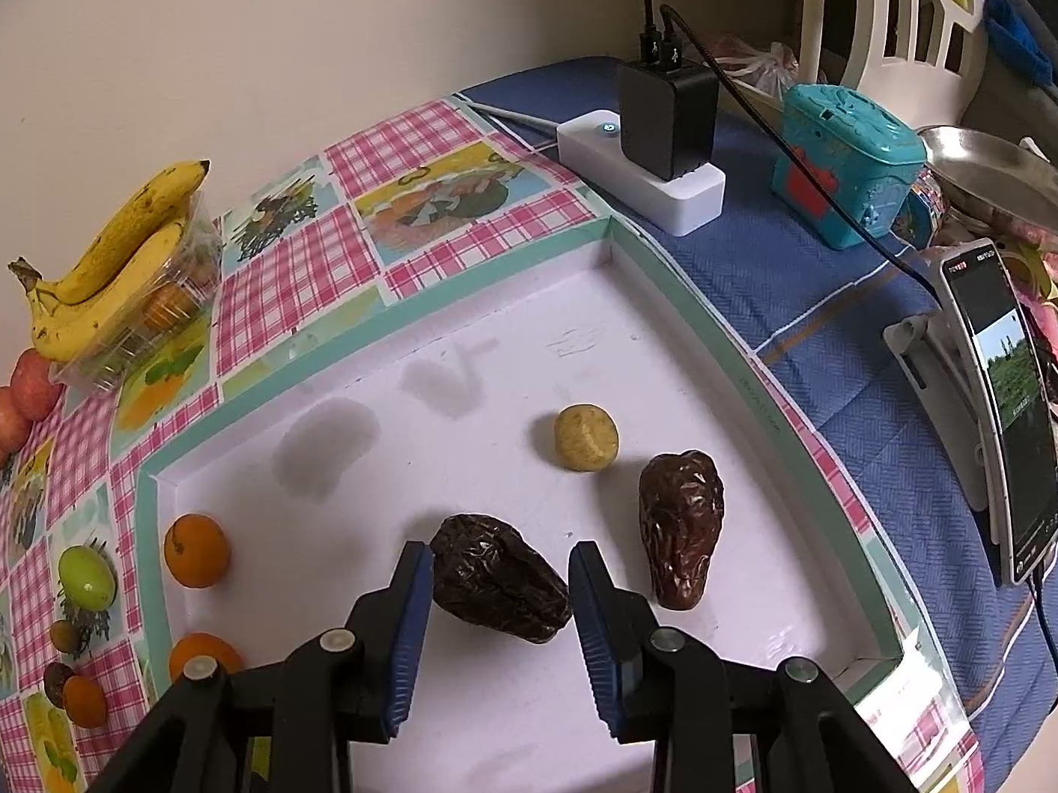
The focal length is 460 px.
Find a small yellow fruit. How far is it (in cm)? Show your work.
Pixel: (587, 437)
Edge pixels: (583, 403), (589, 471)
Size in pixels = sqrt((589 - 583)**2 + (471 - 403)**2) = 68 px
Actual size ~ 2.5 cm
Distance from the camera = focal length * actual size / size in pixels = 460 * 2.5 / 68 = 16.9 cm
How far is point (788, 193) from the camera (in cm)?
21.9
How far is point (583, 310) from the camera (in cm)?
21.4
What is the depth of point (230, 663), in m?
0.158
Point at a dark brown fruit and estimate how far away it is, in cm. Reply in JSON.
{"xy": [678, 484], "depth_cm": 13.9}
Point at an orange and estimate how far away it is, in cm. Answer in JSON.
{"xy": [196, 545], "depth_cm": 17.8}
